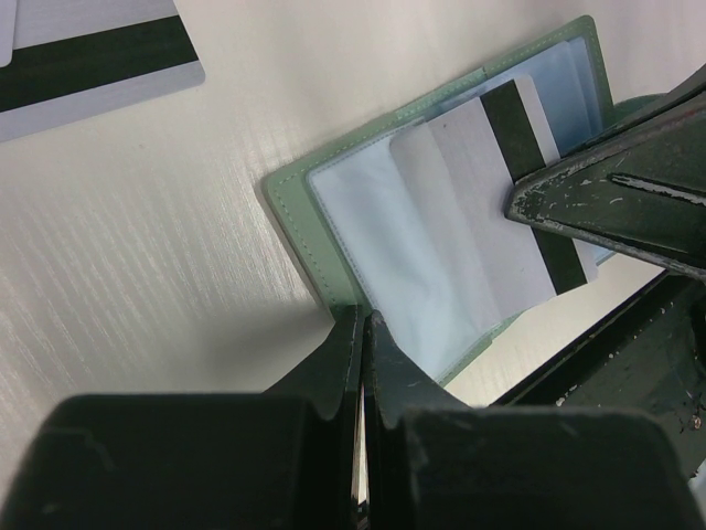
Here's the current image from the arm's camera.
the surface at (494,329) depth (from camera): 18.6 centimetres
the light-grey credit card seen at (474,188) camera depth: 16.3 centimetres
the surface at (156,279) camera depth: 12.3 centimetres
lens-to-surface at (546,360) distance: 20.9 centimetres
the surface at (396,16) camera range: 15.6 centimetres
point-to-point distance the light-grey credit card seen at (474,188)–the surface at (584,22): 10.9 centimetres
